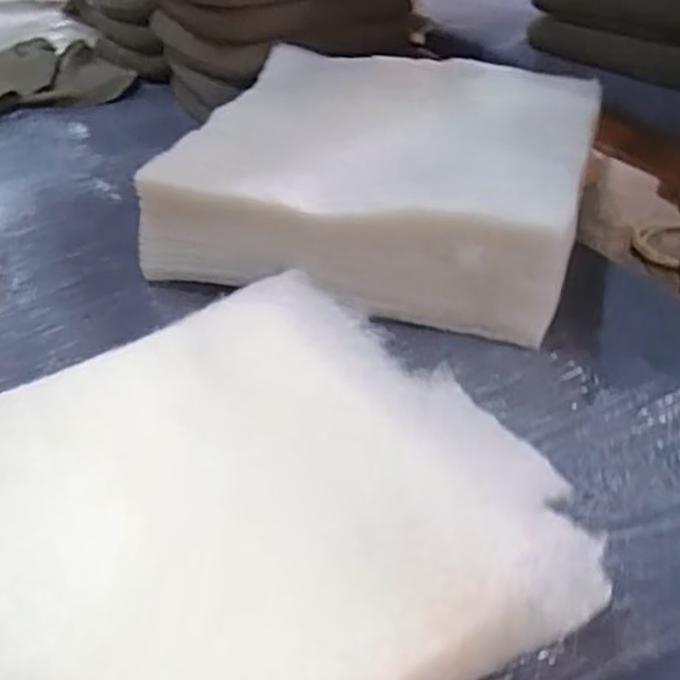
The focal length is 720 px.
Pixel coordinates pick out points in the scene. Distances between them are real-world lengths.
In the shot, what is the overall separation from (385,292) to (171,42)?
0.94m

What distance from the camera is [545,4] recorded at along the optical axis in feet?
4.21

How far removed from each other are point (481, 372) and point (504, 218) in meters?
0.18

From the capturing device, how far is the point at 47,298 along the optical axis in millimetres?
992

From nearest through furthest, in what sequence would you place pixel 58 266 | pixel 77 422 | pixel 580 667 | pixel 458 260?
pixel 580 667 → pixel 77 422 → pixel 458 260 → pixel 58 266

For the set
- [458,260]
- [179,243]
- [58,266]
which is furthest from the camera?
[58,266]

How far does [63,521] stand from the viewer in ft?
2.00

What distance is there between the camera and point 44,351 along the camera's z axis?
91.0 cm

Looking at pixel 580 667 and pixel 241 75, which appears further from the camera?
pixel 241 75

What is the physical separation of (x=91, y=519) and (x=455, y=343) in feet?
1.53

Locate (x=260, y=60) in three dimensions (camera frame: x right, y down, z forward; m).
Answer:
(-0.149, -0.519, 1.305)

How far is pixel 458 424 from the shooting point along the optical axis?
2.370 feet

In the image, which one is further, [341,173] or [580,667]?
[341,173]

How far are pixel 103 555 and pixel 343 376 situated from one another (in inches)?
11.24

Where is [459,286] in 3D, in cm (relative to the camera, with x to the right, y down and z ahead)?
(14.1, -6.6, 86.3)

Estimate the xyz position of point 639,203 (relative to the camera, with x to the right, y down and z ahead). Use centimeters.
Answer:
(94.6, -43.9, 229.9)

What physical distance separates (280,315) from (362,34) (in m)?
0.78

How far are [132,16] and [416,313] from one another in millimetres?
1173

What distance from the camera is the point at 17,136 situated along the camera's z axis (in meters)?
1.45

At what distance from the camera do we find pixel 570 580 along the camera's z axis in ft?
1.81

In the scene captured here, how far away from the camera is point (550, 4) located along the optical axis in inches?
50.25

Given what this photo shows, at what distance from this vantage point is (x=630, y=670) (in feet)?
1.84
